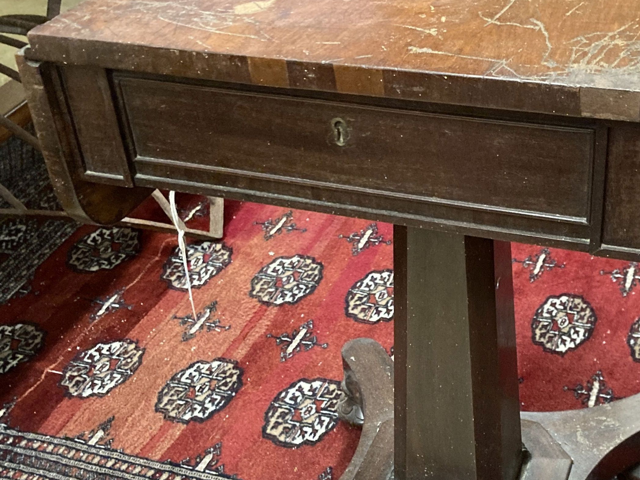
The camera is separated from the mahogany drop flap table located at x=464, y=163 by 1164 mm.
